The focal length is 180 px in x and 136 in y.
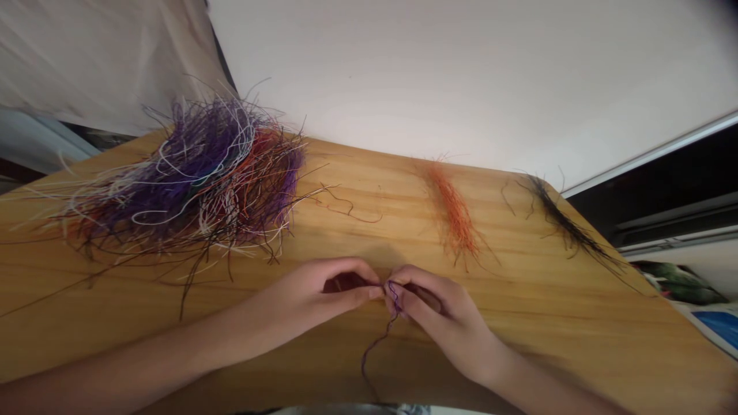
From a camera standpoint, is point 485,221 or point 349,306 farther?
point 485,221

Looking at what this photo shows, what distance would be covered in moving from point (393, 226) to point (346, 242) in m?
0.080

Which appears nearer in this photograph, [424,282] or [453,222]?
[424,282]

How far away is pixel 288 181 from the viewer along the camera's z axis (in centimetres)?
26.8

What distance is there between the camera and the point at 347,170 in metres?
0.345

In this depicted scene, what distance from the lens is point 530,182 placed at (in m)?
0.417

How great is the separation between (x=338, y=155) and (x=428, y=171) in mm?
197

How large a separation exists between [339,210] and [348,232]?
0.161ft

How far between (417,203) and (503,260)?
0.548ft

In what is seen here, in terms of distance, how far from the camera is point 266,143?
301 mm

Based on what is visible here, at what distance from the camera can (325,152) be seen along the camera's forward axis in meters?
0.365

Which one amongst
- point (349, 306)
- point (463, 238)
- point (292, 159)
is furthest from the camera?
point (292, 159)

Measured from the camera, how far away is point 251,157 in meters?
0.264

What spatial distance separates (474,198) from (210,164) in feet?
1.401

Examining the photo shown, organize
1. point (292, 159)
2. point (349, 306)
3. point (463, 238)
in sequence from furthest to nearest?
point (292, 159), point (463, 238), point (349, 306)

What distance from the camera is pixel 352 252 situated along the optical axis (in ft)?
0.753

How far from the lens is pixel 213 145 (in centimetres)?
25.3

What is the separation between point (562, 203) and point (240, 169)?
0.597 metres

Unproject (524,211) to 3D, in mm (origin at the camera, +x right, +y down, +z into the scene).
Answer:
(301, 8, 348)

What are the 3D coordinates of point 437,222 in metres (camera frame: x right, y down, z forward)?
(0.114, 0.032, 0.296)

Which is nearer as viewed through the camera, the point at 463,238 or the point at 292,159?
the point at 463,238

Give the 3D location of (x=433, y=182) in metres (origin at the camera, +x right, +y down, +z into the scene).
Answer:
(0.133, -0.069, 0.370)

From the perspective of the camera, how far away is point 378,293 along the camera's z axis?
0.512 feet
